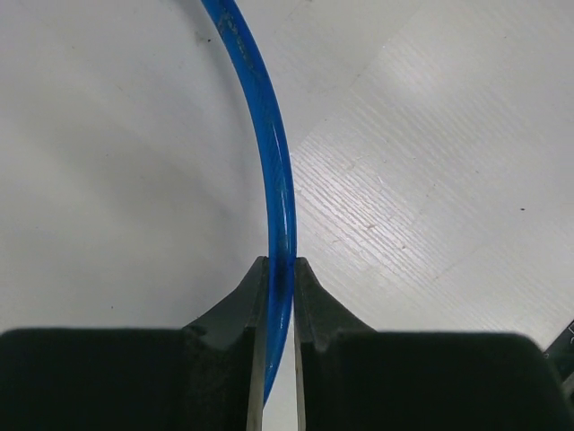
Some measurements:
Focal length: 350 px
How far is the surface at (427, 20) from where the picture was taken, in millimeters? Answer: about 183 millimeters
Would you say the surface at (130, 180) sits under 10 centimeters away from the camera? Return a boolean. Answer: false
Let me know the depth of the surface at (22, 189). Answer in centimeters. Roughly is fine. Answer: about 18 centimeters
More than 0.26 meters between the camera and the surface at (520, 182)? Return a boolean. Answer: false
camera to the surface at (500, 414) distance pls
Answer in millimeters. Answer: about 30 millimeters
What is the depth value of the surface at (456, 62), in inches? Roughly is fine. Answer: about 7 inches
